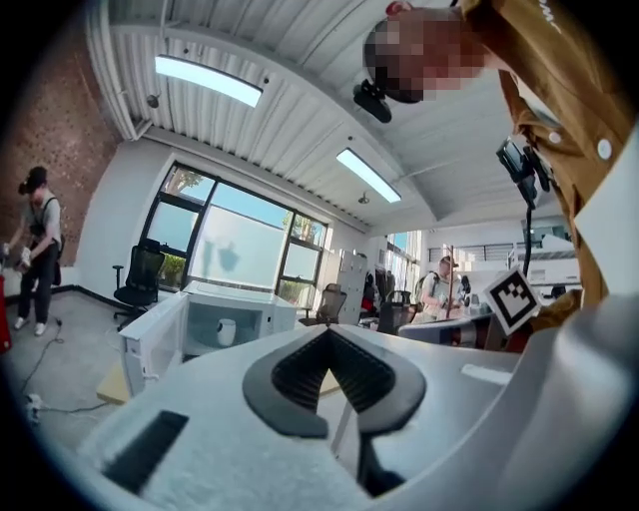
What's the camera depth reading for point column 431, row 215?
Answer:
8 feet
Where along the depth axis is point column 268, row 186, counting from the camera?
Answer:
9 feet
distance point column 357, row 150 and the cup at column 227, row 330
Answer:
7 feet
Estimate the distance from the camera to point column 362, row 285.
Answer:
11 feet
Roughly how much farther back than point column 357, row 150 is point column 298, row 245?
Answer:
5 feet
How far off is point column 370, row 248 from whoever took this picture?
Answer:
14 feet
Depth estimate for point column 354, row 208, please.
Answer:
11 feet
From the viewpoint of this shot, is the cup at column 227, row 330 under 0.8 feet away? Write 1 for yes and 0 for no.
Answer:
0
